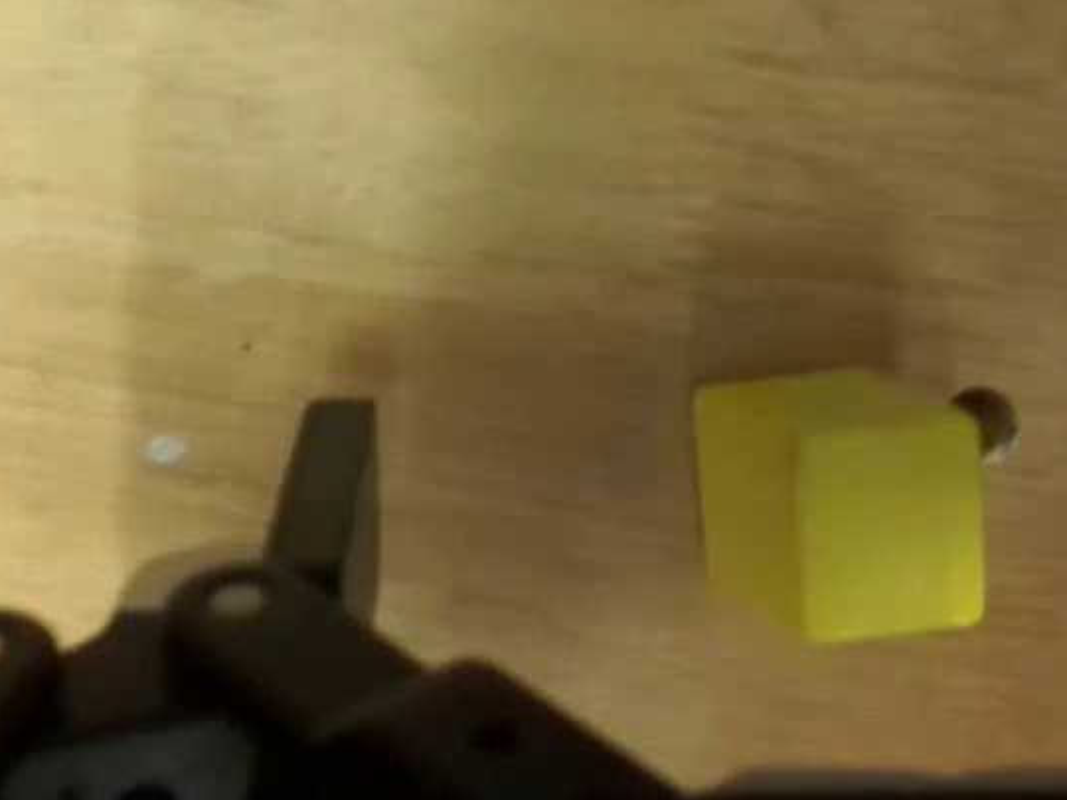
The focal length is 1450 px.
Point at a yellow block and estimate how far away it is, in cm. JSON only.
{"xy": [848, 518], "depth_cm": 16.3}
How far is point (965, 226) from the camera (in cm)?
17.3
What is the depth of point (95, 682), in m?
0.111
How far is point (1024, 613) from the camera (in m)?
0.193
